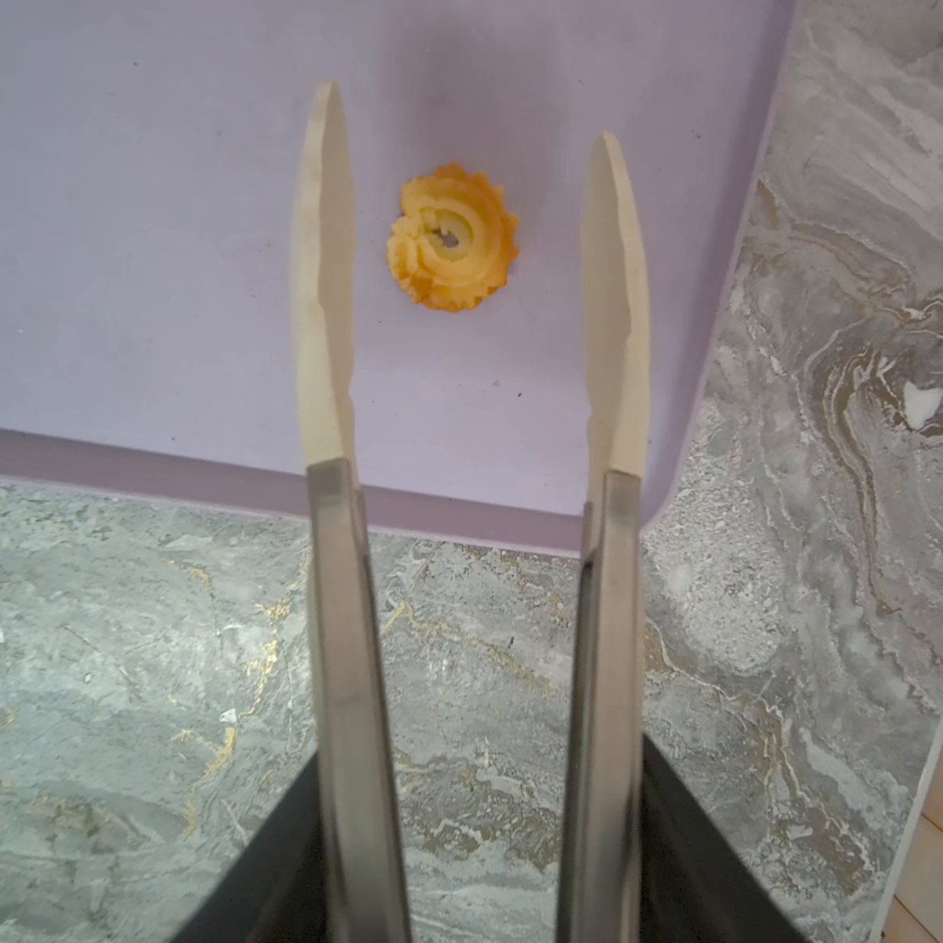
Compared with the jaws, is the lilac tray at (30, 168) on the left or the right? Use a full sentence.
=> Horizontally, the lilac tray at (30, 168) is offset from the gripper to the left.
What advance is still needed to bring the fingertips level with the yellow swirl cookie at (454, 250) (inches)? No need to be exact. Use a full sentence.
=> Along the gripper's pointing direction, the yellow swirl cookie at (454, 250) lies ahead of the fingertips by 4 in.
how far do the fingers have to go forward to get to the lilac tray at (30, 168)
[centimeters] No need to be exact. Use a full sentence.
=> Ignoring sideways offset, the lilac tray at (30, 168) is ahead of the fingertips along the gripper's axis by 10 cm.
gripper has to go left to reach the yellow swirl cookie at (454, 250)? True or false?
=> true
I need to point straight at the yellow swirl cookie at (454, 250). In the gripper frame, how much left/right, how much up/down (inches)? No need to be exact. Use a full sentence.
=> To line the gripper up with the yellow swirl cookie at (454, 250) in its own frame, it should move 1 in to the left and 3 in up.
